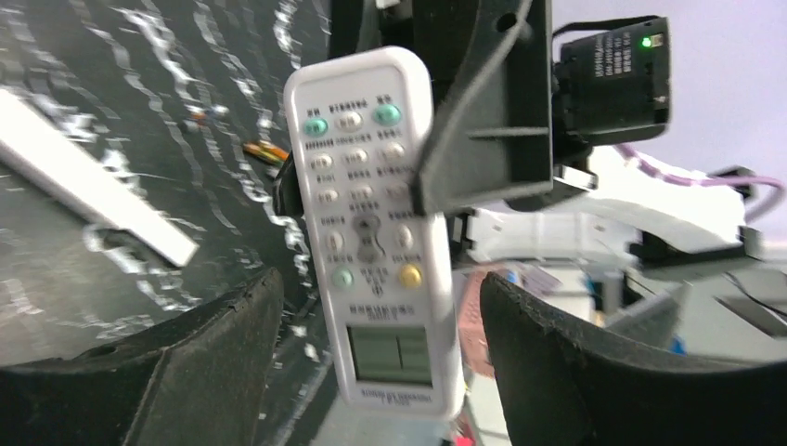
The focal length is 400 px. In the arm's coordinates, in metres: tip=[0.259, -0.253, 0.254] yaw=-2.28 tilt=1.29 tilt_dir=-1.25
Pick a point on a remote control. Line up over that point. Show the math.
Remote control: pixel (359, 95)
Spot straight below the gripper: (379, 274)
Gap right in the image ≈ -0.029 m
Gap up in the image ≈ 0.055 m
Image right, in the arm's axes = (cos(yaw), sin(yaw)) = (cos(-2.28), sin(-2.28)) = (-0.651, -0.759)
Image up, in the arm's axes = (-sin(yaw), cos(yaw)) = (0.759, -0.651)
Move = gap right · image right + gap up · image up = -0.029 · (-0.651, -0.759) + 0.055 · (0.759, -0.651) = (0.061, -0.014) m
Target = tip + move = (0.259, -0.253) + (0.061, -0.014) = (0.320, -0.267) m
Distance to move = √(0.061² + (-0.014)²) = 0.063 m
Lined up to begin with (within 0.02 m)? 0.063 ≥ 0.02, so no
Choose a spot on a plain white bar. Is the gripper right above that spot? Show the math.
Plain white bar: pixel (39, 152)
Spot straight below the gripper: (379, 274)
Gap right in the image ≈ -0.031 m
Gap up in the image ≈ 0.067 m
Image right, in the arm's axes = (cos(yaw), sin(yaw)) = (cos(-2.28), sin(-2.28)) = (-0.651, -0.759)
Image up, in the arm's axes = (-sin(yaw), cos(yaw)) = (0.759, -0.651)
Move = gap right · image right + gap up · image up = -0.031 · (-0.651, -0.759) + 0.067 · (0.759, -0.651) = (0.071, -0.020) m
Target = tip + move = (0.259, -0.253) + (0.071, -0.020) = (0.330, -0.273) m
Distance to move = √(0.071² + (-0.020)²) = 0.074 m
Lined up (within 0.02 m)? 0.074 ≥ 0.02, so no
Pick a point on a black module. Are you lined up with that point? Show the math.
Black module: pixel (611, 102)
Spot straight below the gripper: (379, 274)
Gap right in the image ≈ 0.113 m
Gap up in the image ≈ 0.090 m
Image right, in the arm's axes = (cos(yaw), sin(yaw)) = (cos(-2.28), sin(-2.28)) = (-0.651, -0.759)
Image up, in the arm's axes = (-sin(yaw), cos(yaw)) = (0.759, -0.651)
Move = gap right · image right + gap up · image up = 0.113 · (-0.651, -0.759) + 0.090 · (0.759, -0.651) = (-0.005, -0.144) m
Target = tip + move = (0.259, -0.253) + (-0.005, -0.144) = (0.254, -0.397) m
Distance to move = √((-0.005)² + (-0.144)²) = 0.144 m
Lined up (within 0.02 m)? 0.144 ≥ 0.02, so no
